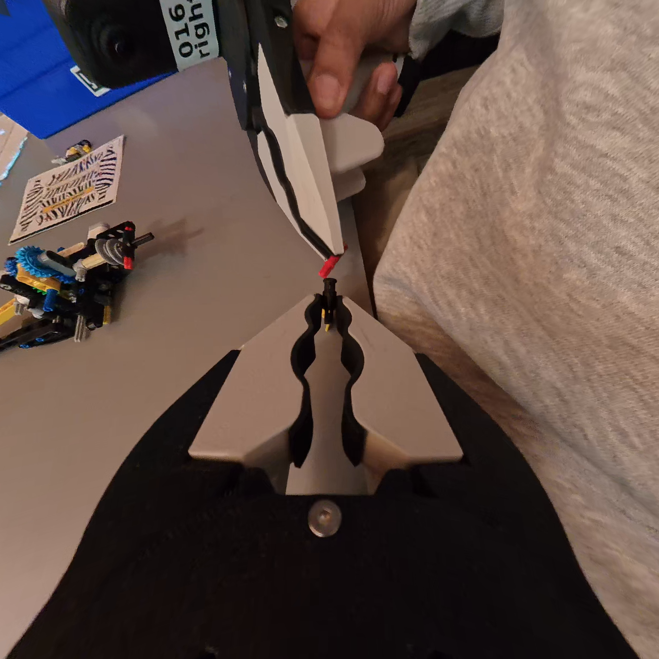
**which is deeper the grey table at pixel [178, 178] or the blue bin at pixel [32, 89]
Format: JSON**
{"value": "blue bin"}

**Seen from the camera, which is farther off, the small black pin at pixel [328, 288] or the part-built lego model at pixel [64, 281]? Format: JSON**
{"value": "part-built lego model"}

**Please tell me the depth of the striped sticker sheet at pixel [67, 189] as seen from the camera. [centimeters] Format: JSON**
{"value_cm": 32.0}

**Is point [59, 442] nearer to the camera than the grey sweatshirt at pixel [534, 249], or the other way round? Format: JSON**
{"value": "grey sweatshirt at pixel [534, 249]"}

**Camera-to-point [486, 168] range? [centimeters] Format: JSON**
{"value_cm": 10.5}

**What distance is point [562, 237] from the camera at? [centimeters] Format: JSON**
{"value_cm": 8.6}

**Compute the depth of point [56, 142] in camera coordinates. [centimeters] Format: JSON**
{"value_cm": 36.8}

